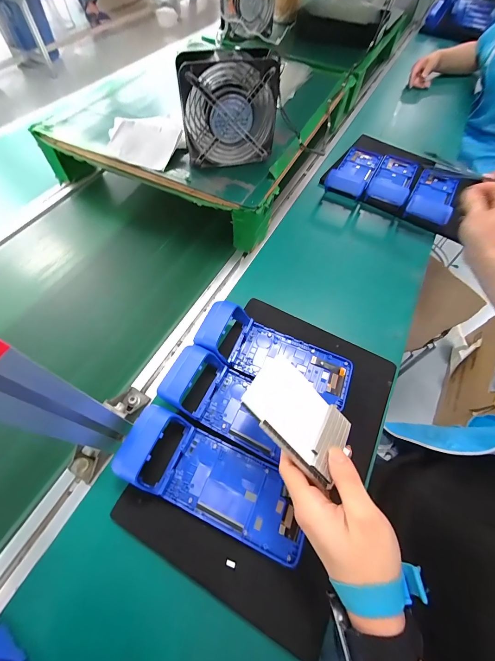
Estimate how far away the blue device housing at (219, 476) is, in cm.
32.7
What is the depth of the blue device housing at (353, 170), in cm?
65.1
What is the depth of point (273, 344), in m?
0.385
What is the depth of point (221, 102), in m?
0.438
